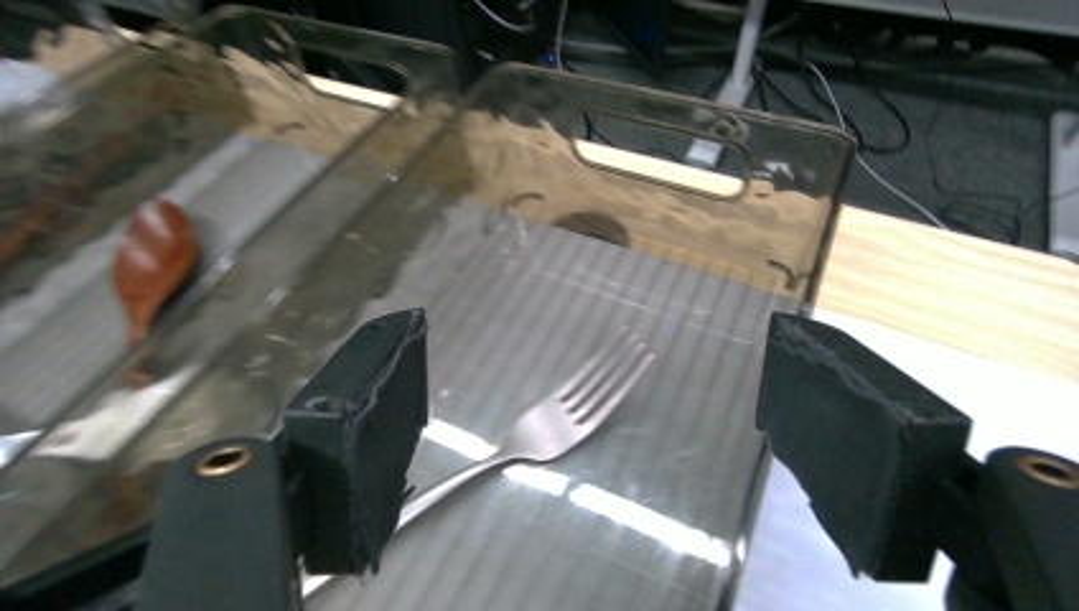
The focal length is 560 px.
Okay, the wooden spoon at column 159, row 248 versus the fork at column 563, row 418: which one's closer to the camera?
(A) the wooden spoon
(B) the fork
(B) the fork
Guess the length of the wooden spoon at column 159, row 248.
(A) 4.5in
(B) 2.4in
(B) 2.4in
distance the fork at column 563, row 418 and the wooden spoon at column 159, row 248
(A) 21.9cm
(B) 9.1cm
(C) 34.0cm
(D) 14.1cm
(A) 21.9cm
